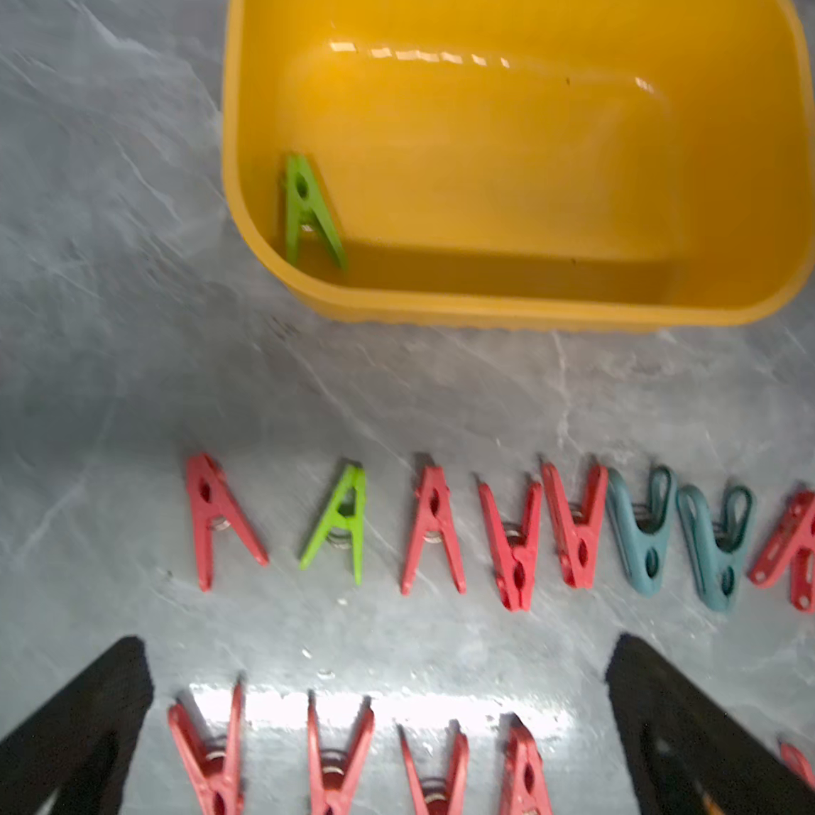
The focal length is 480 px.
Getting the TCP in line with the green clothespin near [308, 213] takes 4 centimeters to the left and 6 centimeters up.
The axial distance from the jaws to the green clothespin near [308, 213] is 18 centimeters.
